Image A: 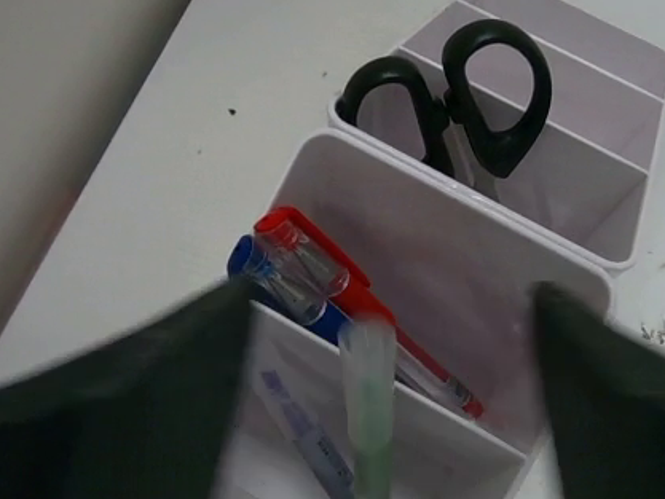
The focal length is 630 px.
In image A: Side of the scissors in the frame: right.
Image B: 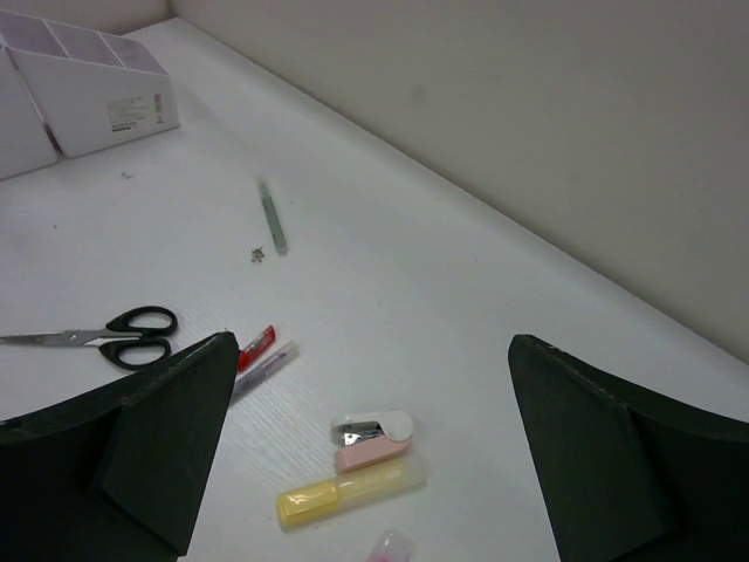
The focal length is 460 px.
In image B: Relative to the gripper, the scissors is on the left.
